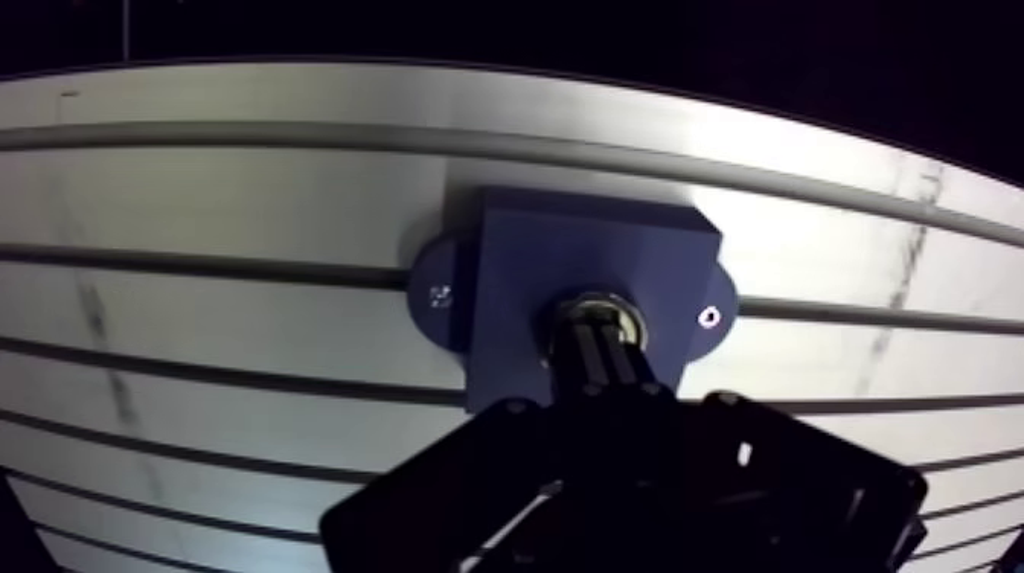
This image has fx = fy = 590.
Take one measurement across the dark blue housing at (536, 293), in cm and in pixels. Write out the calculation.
Actual size ≈ 11.3 cm
Edges: (409, 306), (727, 274)
Size in pixels = √((727 - 409)² + (306 - 274)²) = 320 px
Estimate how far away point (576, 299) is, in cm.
17.8
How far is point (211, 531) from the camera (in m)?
0.27
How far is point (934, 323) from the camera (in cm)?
22.3
